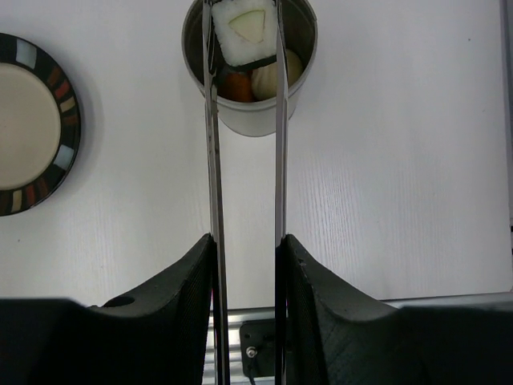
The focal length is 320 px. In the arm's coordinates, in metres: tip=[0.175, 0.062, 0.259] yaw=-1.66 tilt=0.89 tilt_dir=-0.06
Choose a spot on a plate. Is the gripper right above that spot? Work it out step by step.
Plate: pixel (40, 111)
Going straight down, the gripper lands at: (258, 214)
Error right in the image ≈ -0.275 m
Error up in the image ≈ 0.127 m
Image right, in the arm's axes = (cos(yaw), sin(yaw)) = (cos(-1.66), sin(-1.66)) = (-0.089, -0.996)
Image up, in the arm's axes = (-sin(yaw), cos(yaw)) = (0.996, -0.089)
Move = error right · image right + error up · image up = -0.275 · (-0.089, -0.996) + 0.127 · (0.996, -0.089) = (0.151, 0.263) m
Goal = tip + move = (0.175, 0.062) + (0.151, 0.263) = (0.326, 0.325) m
Distance to move = √(0.151² + 0.263²) = 0.303 m
Lined up (within 0.02 m)? 0.303 ≥ 0.02, so no
